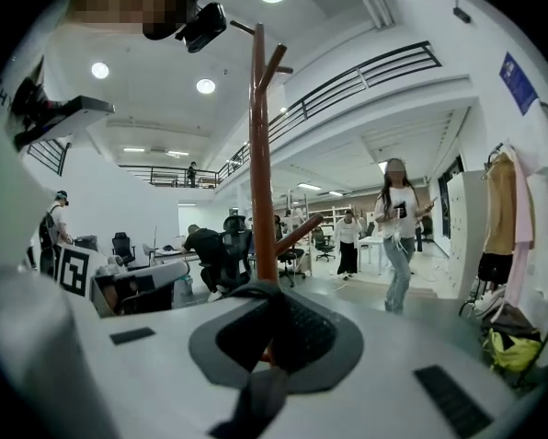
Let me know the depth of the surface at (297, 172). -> 13.1 feet
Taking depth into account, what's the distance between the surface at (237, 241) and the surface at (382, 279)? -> 10.2 feet
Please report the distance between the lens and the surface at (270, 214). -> 0.6 feet
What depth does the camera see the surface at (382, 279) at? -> 8.0 feet
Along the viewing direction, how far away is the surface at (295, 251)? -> 8.0 feet
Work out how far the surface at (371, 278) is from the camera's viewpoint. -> 8.5 feet
